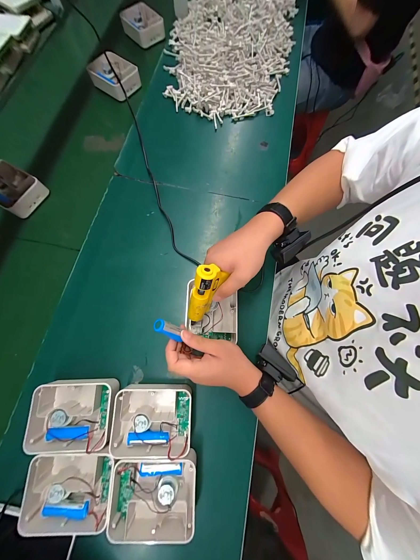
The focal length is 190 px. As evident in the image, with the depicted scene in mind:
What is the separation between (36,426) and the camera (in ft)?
1.073

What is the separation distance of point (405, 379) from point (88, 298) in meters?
0.504

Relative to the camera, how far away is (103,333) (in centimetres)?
40.0

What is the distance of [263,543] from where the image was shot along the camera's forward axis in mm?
444

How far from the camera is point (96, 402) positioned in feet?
1.140

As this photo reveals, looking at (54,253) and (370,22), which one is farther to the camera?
(370,22)

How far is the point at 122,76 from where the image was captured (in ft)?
1.849

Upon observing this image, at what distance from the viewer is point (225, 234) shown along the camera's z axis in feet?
1.493

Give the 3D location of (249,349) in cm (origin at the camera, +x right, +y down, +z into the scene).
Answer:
(7.7, 13.5, 37.7)

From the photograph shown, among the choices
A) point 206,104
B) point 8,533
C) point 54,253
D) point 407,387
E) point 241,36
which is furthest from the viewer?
point 241,36

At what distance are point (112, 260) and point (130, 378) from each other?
0.254 m

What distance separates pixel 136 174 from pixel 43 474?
61.7 cm

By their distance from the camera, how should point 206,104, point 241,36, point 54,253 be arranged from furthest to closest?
1. point 241,36
2. point 206,104
3. point 54,253

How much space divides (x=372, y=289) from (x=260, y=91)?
0.661 meters

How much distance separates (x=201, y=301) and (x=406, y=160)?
32.2 centimetres

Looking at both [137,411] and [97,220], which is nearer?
[137,411]

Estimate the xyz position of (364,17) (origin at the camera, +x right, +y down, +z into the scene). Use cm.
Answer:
(49.0, -83.5, 61.7)

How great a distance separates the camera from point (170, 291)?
433 millimetres

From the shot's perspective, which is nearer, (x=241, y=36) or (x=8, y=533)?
(x=8, y=533)

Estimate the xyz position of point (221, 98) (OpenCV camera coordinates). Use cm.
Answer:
(3.2, -52.0, 55.5)

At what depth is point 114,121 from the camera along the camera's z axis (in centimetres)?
54.7

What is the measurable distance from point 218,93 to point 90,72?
0.372m

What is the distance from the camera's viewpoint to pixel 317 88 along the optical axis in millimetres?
871
